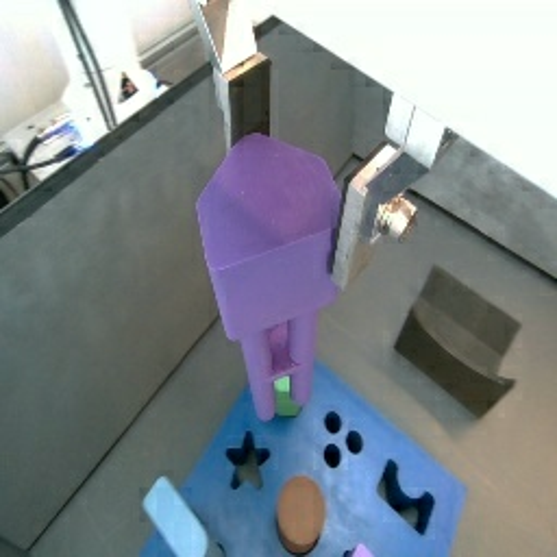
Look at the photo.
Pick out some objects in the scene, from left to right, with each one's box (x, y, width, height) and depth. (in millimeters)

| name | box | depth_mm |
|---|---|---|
| light blue block | [144, 476, 65, 81] | 234 |
| blue shape sorting board | [181, 363, 285, 194] | 357 |
| green block | [274, 376, 26, 42] | 352 |
| brown oval block | [276, 476, 50, 79] | 283 |
| dark gray curved block | [394, 268, 126, 148] | 460 |

